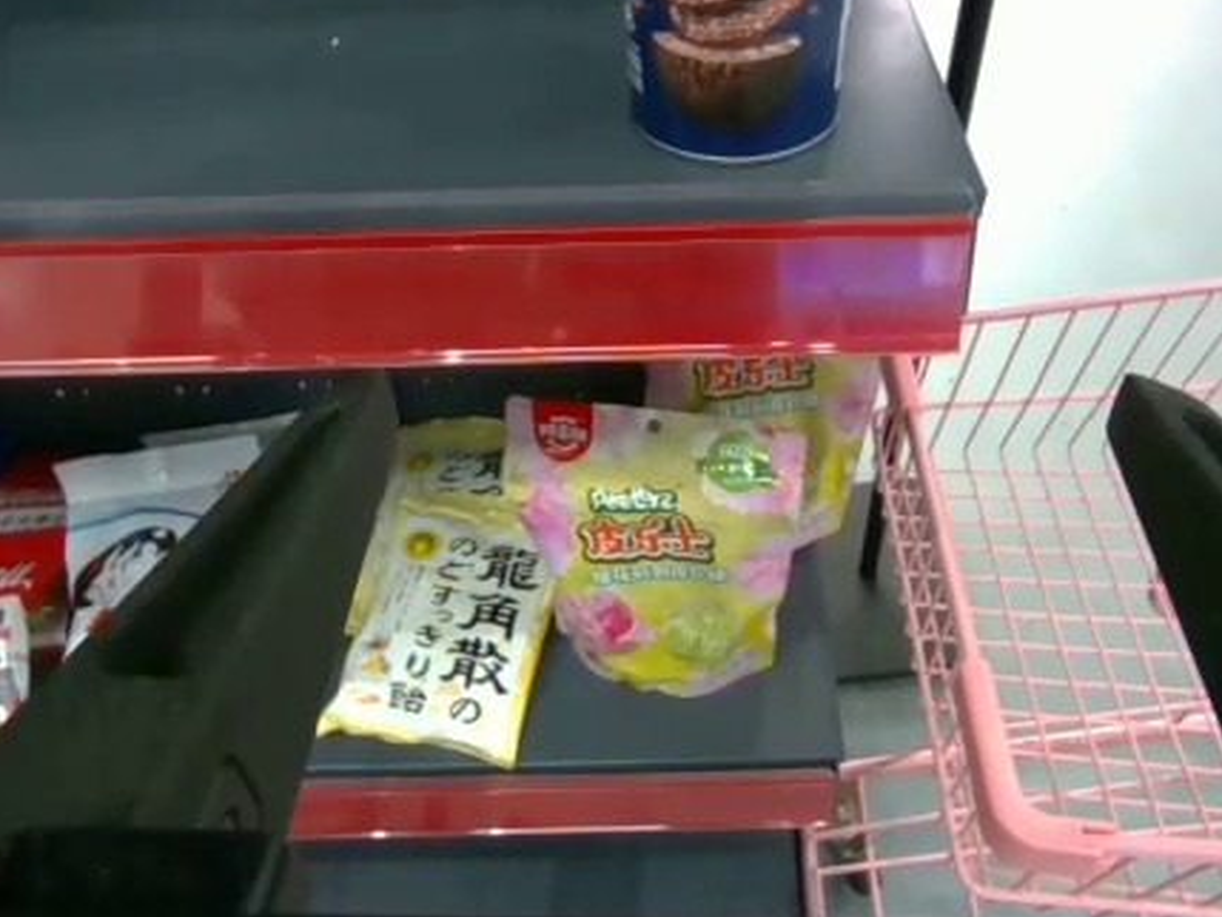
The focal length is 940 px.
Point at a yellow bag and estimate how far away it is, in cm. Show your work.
Position in the image: (653, 491)
Opposite edges: (531, 537), (786, 565)
Size in pixels = √((786 - 531)² + (565 - 537)²) = 257 px
Actual size ≈ 15.5 cm
Distance = focal length · actual size / size in pixels = 940 · 15.5 / 257 = 56.7 cm
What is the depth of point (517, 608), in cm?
65.0
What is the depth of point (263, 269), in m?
0.263
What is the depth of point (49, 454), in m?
0.750
